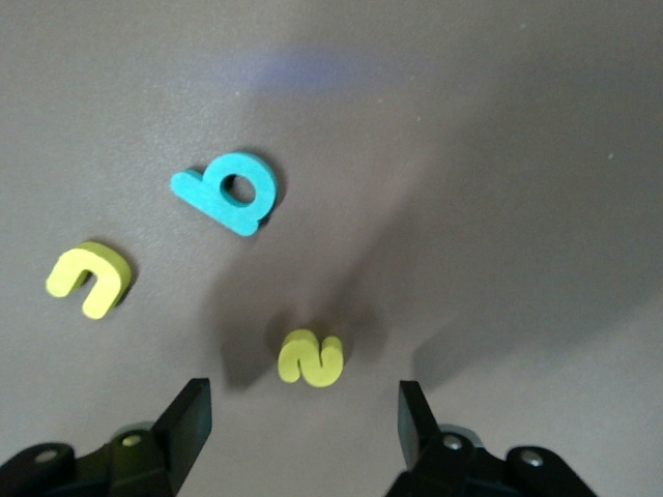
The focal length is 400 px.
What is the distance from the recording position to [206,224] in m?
0.143

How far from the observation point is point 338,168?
13.6 centimetres

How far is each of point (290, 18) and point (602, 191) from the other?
4.65 inches

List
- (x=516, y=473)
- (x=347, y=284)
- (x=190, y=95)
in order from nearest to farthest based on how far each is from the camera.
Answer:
(x=516, y=473), (x=190, y=95), (x=347, y=284)

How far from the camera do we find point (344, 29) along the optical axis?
0.400 feet

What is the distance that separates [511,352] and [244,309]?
0.106 metres

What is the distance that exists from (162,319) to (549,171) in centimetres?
15.1

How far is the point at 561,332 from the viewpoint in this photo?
0.155 m

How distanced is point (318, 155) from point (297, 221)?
2.4cm

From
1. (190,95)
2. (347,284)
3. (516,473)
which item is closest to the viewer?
(516,473)

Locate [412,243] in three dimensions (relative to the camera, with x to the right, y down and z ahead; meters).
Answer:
(0.028, -0.002, 0.144)

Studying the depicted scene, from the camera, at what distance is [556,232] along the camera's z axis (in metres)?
0.142

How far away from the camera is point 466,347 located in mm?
157

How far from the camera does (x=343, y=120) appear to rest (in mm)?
131

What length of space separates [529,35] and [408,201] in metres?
0.062

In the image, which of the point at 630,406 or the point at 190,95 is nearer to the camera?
the point at 190,95

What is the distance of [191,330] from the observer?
6.16 inches

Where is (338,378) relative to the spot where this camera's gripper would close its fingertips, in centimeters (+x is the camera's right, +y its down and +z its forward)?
(1.2, -0.8, -0.1)

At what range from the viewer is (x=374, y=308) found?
0.152 metres

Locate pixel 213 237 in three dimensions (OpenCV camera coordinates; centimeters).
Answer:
(-4.3, -0.4, 14.4)

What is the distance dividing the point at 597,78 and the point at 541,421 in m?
0.134

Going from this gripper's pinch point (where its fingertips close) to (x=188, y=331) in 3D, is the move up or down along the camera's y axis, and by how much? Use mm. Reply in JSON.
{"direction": "up", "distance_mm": 28}

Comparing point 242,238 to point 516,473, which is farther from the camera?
point 242,238

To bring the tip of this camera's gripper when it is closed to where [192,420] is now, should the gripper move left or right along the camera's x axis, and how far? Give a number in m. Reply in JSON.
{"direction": "left", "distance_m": 0.037}

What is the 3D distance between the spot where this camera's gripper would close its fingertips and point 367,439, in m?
0.035

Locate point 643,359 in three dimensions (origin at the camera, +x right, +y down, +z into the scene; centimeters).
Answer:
(12.3, 4.4, 15.8)
